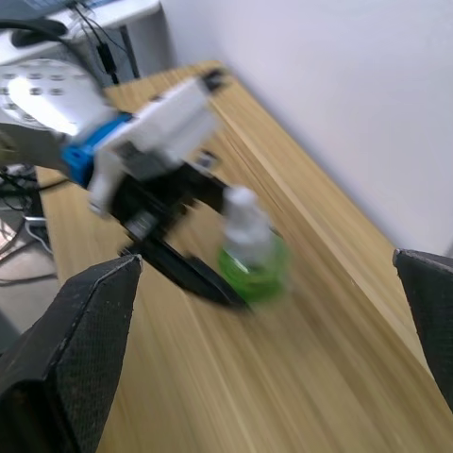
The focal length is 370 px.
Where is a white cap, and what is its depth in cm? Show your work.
Position in the image: (249, 235)
Endpoints: (226, 226), (270, 224)
Span in pixels = sqrt((270 - 226)^2 + (226 - 224)^2) = 44 px
True span: about 3.0 cm
Depth = focal length * true span / span in pixels = 370 * 3.0 / 44 = 25.2 cm
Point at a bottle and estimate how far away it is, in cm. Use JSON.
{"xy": [253, 255], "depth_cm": 24.5}
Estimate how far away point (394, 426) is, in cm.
25.3
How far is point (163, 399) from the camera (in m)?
0.27
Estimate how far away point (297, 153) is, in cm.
43.8
